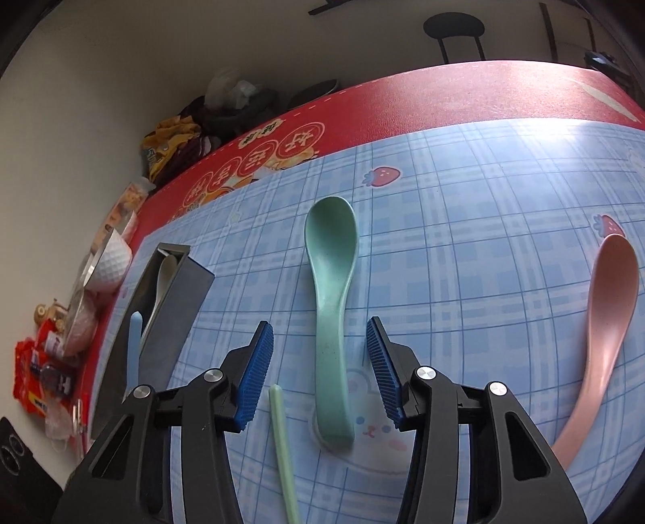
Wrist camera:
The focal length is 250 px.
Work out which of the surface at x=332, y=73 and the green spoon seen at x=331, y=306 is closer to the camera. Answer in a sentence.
Of the two, the surface at x=332, y=73 and the green spoon seen at x=331, y=306, the one nearest the camera is the green spoon seen at x=331, y=306.
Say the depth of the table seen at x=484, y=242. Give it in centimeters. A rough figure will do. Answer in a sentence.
The camera sees the table seen at x=484, y=242 at a depth of 12 cm.
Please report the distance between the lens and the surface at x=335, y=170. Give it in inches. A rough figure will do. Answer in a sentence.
Measured from the camera, the surface at x=335, y=170 is 8 in away.
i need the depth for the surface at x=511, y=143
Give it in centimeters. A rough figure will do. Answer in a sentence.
From the lens, the surface at x=511, y=143 is about 13 cm away.
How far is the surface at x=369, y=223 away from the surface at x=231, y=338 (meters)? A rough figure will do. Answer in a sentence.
Measured in 3D, the distance from the surface at x=369, y=223 to the surface at x=231, y=338 is 0.13 m.
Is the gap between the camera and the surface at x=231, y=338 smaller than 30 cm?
Yes
